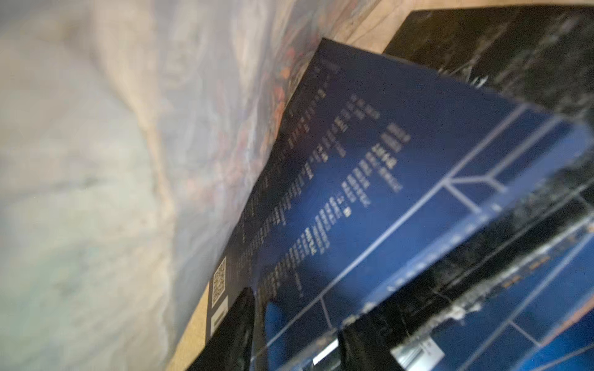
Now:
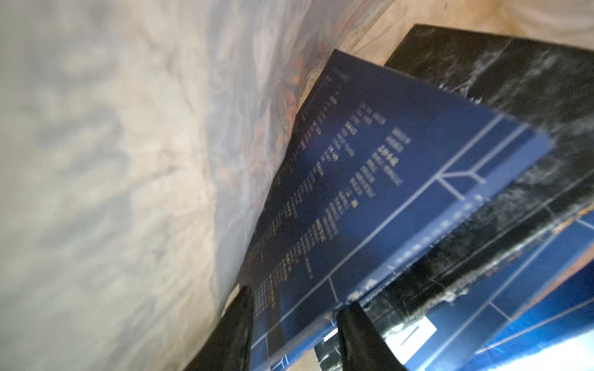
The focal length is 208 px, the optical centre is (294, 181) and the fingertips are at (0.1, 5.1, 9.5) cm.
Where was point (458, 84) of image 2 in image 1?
[459, 65]
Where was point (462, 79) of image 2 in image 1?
[463, 59]
